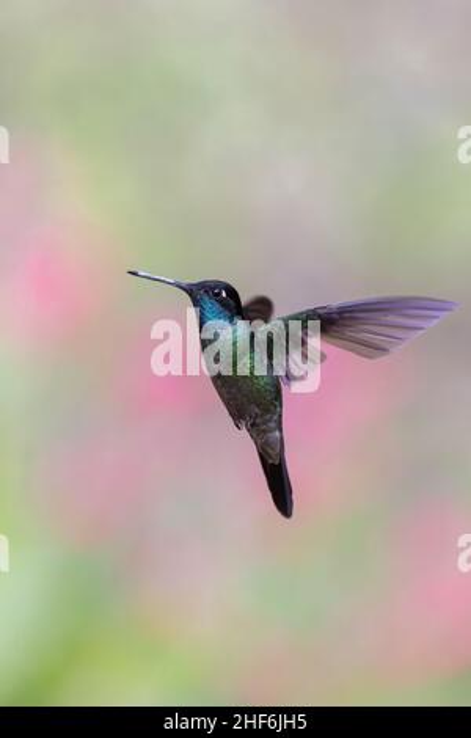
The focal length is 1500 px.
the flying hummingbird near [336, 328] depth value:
62 cm
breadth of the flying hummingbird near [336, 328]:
10 cm
